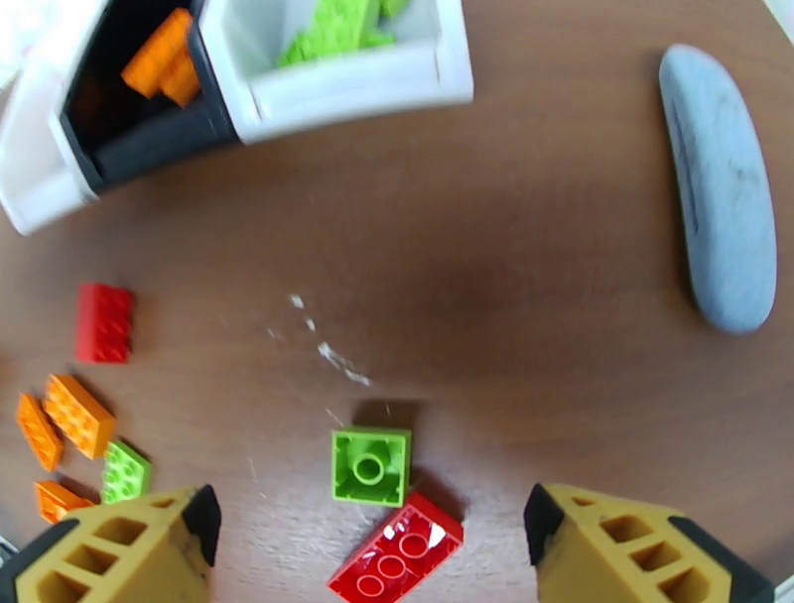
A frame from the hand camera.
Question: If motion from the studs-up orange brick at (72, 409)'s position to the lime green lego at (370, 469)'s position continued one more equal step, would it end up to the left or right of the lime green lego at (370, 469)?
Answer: right

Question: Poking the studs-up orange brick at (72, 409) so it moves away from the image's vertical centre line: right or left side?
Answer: right

